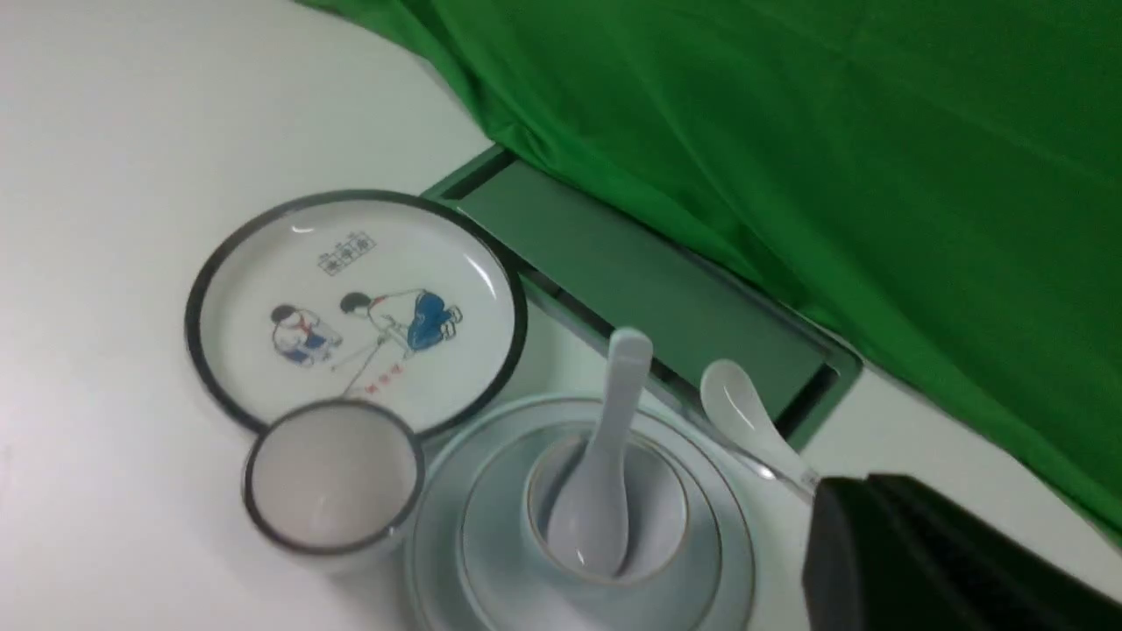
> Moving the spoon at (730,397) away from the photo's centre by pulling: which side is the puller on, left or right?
Right
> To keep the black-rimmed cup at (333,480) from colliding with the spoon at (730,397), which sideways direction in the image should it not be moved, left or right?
Right
